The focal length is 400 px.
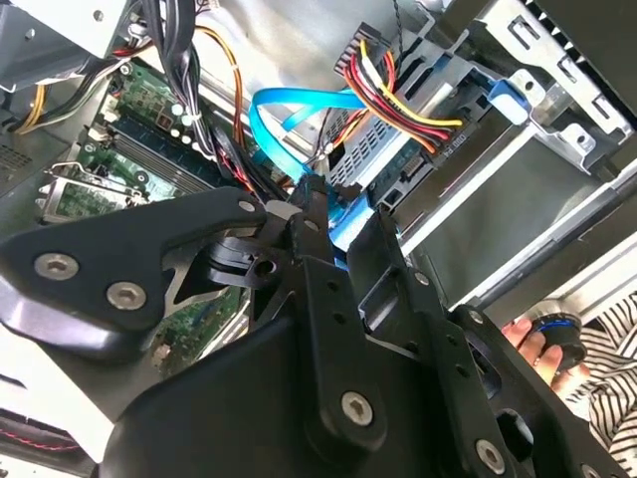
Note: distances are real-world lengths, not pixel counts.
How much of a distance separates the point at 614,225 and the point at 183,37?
209mm

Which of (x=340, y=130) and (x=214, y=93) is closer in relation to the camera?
(x=340, y=130)

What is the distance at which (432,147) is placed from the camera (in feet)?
0.541

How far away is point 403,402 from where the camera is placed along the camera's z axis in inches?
3.02

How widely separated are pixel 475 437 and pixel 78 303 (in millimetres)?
69

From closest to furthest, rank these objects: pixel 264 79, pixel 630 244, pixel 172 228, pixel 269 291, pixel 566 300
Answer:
pixel 172 228 → pixel 269 291 → pixel 264 79 → pixel 630 244 → pixel 566 300

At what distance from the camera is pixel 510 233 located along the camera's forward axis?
0.748 ft

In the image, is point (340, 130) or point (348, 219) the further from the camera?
point (340, 130)

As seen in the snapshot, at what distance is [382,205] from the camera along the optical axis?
18.8 centimetres

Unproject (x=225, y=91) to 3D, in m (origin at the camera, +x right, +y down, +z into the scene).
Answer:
(-0.069, -0.111, 0.298)

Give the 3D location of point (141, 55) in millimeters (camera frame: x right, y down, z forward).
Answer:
(-125, -130, 280)

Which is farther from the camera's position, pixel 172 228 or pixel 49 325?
pixel 172 228

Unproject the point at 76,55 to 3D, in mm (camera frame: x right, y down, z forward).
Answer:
(-123, -93, 199)

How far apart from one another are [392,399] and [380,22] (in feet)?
0.903

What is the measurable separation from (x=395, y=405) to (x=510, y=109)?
12.9cm

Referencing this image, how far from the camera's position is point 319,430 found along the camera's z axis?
5.9 centimetres

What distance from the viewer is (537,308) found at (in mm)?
430

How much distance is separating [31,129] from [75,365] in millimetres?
307

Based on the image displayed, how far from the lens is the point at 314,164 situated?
0.266 m

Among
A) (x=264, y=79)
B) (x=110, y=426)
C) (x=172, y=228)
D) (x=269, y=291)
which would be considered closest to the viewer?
(x=110, y=426)

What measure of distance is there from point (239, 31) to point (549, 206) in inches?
9.18

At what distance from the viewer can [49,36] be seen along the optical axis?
0.175 m

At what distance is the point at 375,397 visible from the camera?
67mm
